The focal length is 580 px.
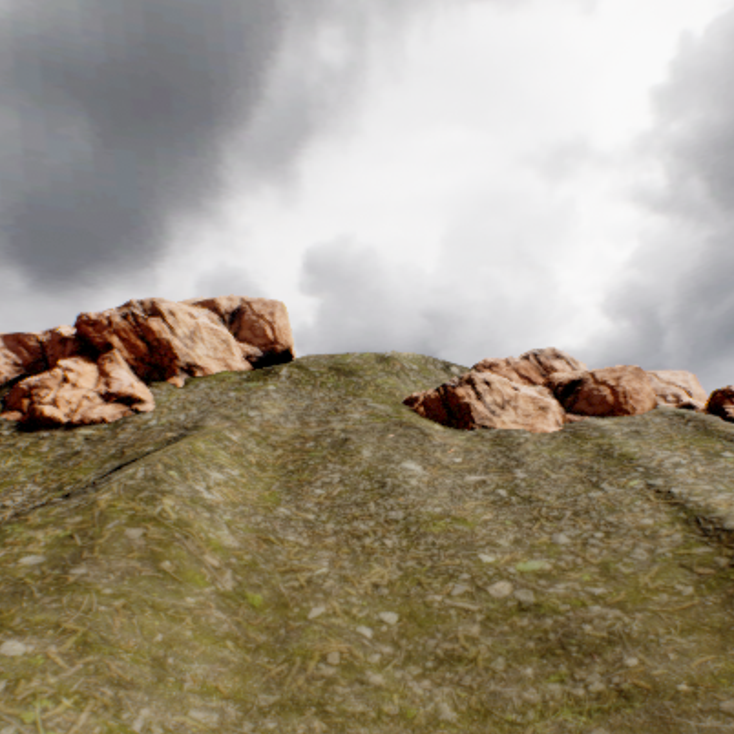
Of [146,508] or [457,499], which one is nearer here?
[146,508]

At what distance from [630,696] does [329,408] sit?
4755 cm

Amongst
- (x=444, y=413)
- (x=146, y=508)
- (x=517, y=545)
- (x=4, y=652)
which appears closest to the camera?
(x=4, y=652)

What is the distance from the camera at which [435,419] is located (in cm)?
5945

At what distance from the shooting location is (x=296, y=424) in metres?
58.5

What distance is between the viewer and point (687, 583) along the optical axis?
24.3m

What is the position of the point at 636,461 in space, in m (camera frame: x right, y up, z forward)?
(19.91, -7.07, 40.55)

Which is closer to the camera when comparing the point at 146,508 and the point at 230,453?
the point at 146,508

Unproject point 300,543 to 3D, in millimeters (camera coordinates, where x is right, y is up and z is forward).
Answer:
(-3828, -10630, 34006)

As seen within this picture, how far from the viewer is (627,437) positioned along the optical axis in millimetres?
46358

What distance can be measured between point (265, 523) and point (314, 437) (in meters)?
18.2

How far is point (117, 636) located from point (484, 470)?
28.8 metres

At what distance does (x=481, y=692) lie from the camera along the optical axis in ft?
66.3

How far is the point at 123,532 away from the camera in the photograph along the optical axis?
3108cm

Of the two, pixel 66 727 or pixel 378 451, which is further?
pixel 378 451

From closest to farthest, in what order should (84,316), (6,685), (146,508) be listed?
(6,685) < (146,508) < (84,316)

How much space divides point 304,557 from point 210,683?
36.8 feet

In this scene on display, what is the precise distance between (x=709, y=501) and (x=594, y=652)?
15478 millimetres

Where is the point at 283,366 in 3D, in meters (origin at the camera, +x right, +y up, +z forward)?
(-10.45, -0.62, 79.10)

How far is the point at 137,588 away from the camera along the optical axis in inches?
1044

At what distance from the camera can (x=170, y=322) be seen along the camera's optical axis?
247ft

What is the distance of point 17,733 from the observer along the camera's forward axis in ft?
55.9

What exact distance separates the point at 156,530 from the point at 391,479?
54.4ft
